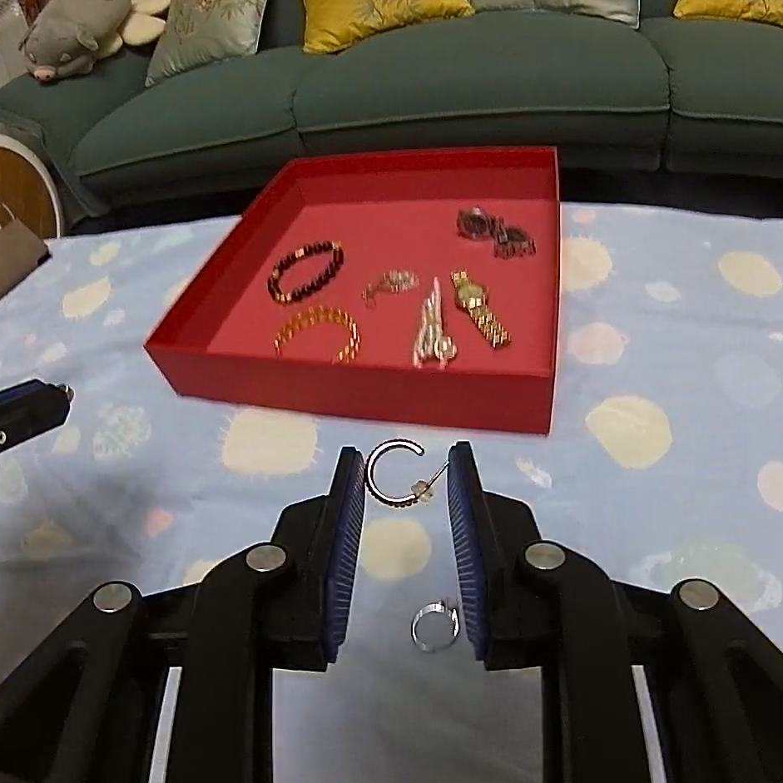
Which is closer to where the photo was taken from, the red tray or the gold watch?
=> the gold watch
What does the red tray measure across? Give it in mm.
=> approximately 249 mm
